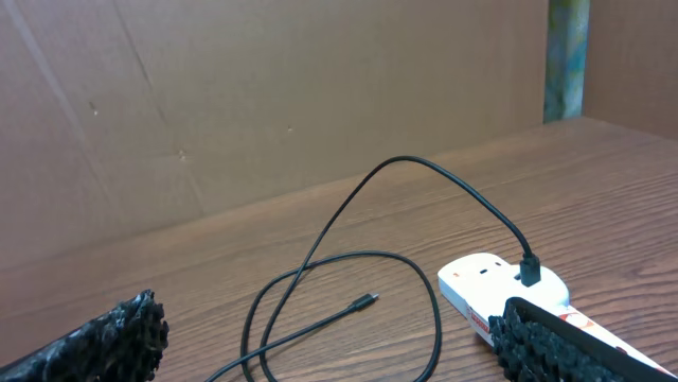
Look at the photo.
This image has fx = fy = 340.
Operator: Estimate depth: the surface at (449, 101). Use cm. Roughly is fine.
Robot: 61 cm or so.
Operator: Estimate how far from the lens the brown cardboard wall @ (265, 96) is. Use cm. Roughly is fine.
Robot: The depth is 57 cm.
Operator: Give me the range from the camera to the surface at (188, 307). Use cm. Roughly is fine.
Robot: Depth: 41 cm.
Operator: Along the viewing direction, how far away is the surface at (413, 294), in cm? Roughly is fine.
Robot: I'd estimate 35 cm.
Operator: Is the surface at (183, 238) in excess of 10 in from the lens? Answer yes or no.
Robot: yes
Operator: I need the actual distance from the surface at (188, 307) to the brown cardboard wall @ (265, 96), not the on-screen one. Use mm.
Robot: About 340 mm, straight-line.
